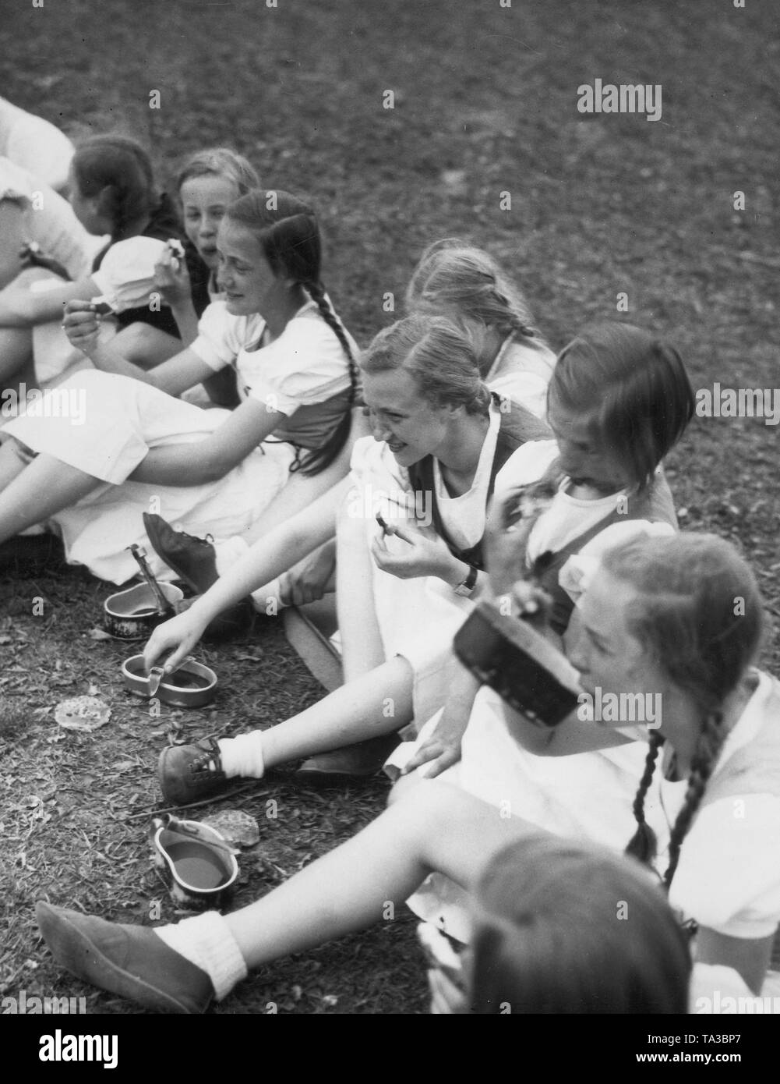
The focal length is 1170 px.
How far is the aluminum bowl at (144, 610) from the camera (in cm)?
322.7
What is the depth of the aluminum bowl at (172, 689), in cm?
296.1
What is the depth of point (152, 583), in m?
3.199
